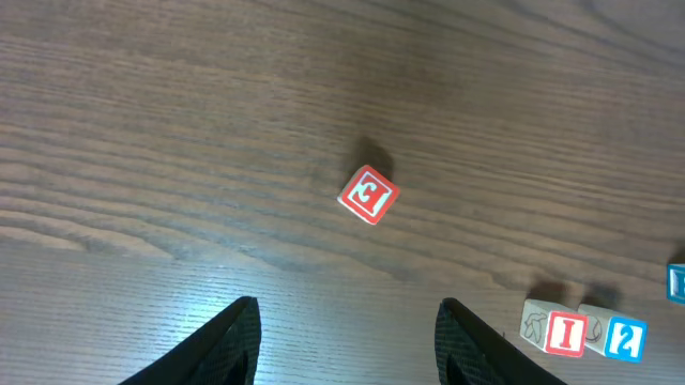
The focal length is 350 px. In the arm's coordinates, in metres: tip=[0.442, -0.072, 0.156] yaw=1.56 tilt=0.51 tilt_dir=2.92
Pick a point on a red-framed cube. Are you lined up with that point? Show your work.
Red-framed cube: at (367, 197)
Spot straight below the gripper: (317, 248)
Gap right in the image ≈ 0.031 m
Gap up in the image ≈ 0.037 m
Image right, in the arm's axes = (cos(yaw), sin(yaw)) = (cos(1.56), sin(1.56)) = (0.011, 1.000)
Image up, in the arm's axes = (-sin(yaw), cos(yaw)) = (-1.000, 0.011)
Move = gap right × image right + gap up × image up = 0.031 × (0.011, 1.000) + 0.037 × (-1.000, 0.011) = (-0.037, 0.031) m
New position = tip + move = (0.442, -0.072) + (-0.037, 0.031) = (0.405, -0.041) m
Distance to move = √((-0.037)² + 0.031²) = 0.048 m
Lined up (within 0.02 m)? 0.048 ≥ 0.02, so no
